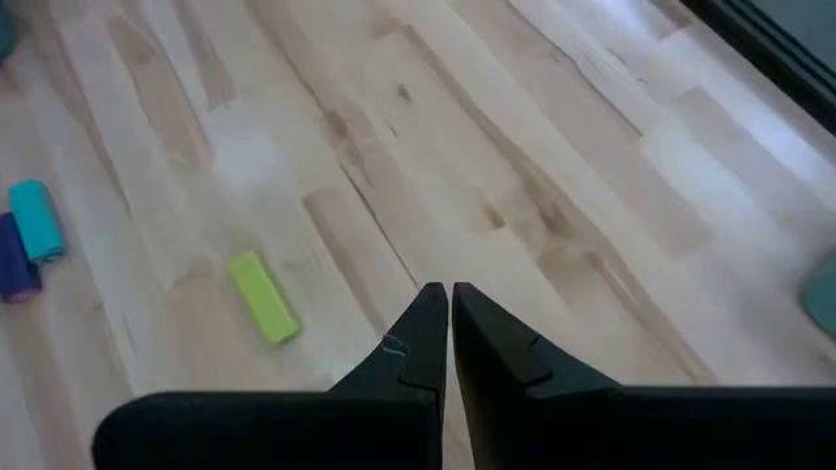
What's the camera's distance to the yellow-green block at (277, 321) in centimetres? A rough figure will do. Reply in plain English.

The camera is 31 cm from the yellow-green block at (277, 321).

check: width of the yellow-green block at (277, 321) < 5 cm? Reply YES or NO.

YES

